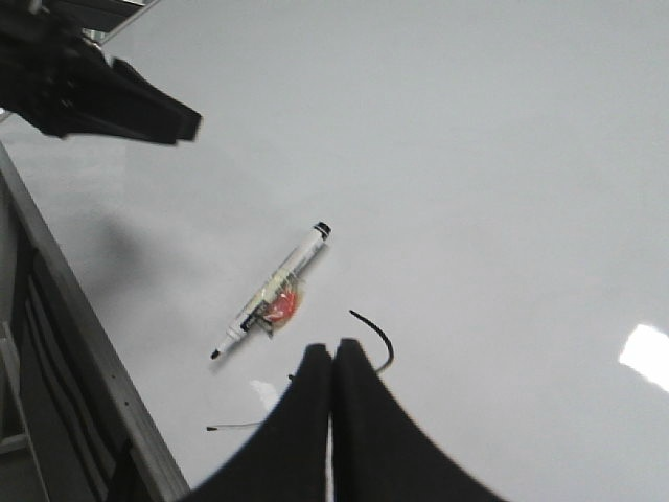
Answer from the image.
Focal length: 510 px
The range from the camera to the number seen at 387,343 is 37.0cm.
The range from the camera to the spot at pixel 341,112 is 52.5cm.
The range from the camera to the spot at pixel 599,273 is 34.4cm.
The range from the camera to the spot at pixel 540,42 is 47.6cm.
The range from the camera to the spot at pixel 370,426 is 7.8cm.
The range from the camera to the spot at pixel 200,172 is 55.6cm.
